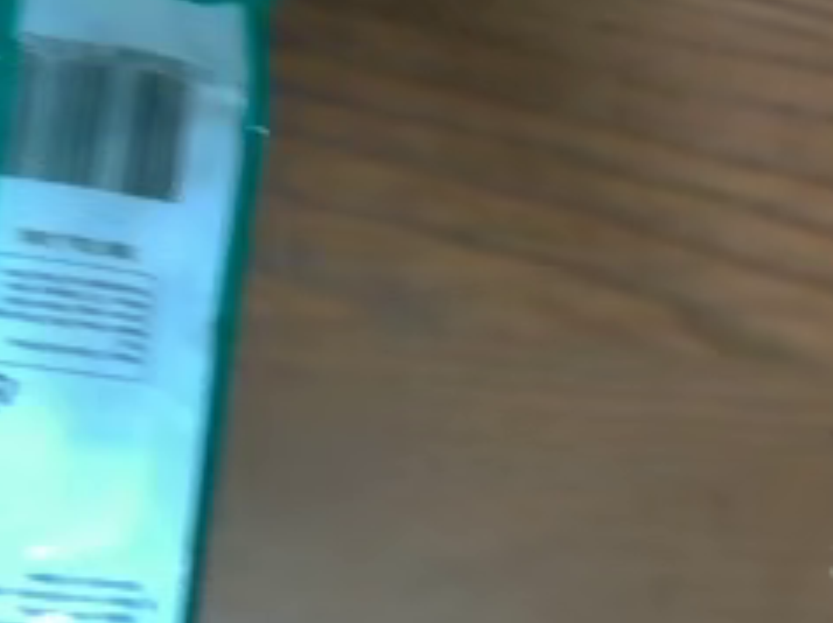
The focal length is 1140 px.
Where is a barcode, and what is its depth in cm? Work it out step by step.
Pixel: (106, 103)
Edge pixels: (20, 107), (187, 130)
Size in pixels = √((187 - 20)² + (130 - 107)²) = 169 px
Actual size ≈ 3.4 cm
Distance from the camera = focal length · actual size / size in pixels = 1140 · 3.4 / 169 = 22.9 cm
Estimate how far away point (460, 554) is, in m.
0.269
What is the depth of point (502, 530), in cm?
27.1
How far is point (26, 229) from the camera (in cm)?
23.1
